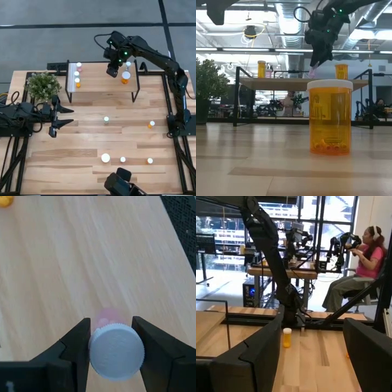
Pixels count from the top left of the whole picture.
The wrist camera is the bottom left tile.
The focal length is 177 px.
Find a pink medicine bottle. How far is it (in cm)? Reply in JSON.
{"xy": [116, 351], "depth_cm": 8.2}
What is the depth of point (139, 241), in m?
0.173
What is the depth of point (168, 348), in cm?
6.6
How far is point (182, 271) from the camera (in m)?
0.165
